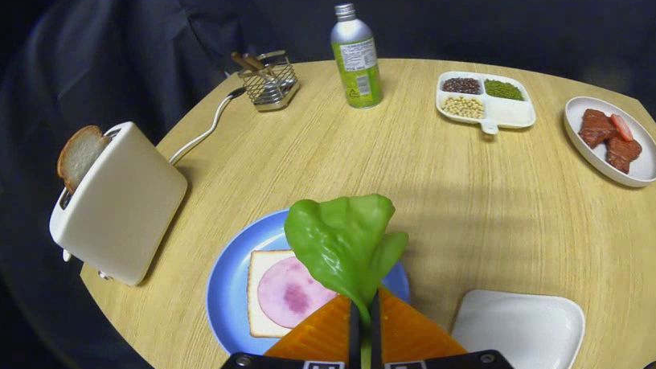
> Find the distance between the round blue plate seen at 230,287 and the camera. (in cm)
I'd estimate 24.7cm.
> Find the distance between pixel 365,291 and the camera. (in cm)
I'd estimate 12.8cm.
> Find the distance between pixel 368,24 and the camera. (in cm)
I'd estimate 55.5cm.
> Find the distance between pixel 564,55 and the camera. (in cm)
I'd estimate 33.4cm.
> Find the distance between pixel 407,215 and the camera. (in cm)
I'd estimate 27.4cm.
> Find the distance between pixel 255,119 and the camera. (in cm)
I'd estimate 50.1cm.
